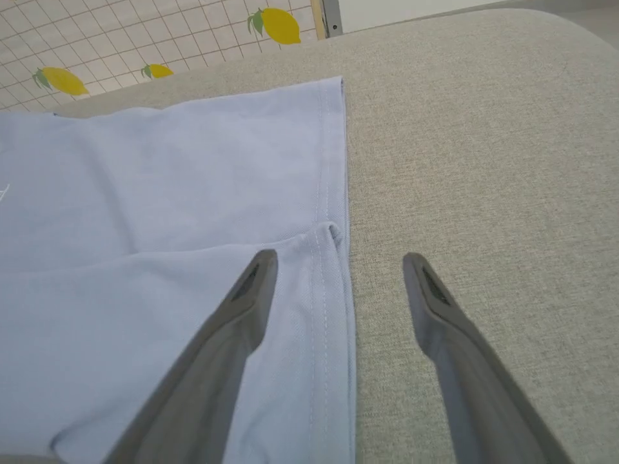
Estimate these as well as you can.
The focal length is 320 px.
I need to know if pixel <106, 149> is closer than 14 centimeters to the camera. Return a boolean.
false
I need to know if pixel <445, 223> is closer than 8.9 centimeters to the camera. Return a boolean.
false
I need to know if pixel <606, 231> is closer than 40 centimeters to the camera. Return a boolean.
true
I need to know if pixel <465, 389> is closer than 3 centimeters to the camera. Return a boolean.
false
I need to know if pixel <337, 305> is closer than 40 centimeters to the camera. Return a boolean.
true
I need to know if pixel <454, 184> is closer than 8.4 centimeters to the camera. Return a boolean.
false
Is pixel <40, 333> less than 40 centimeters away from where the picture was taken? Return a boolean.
true
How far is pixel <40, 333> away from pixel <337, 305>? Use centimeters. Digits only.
18.0
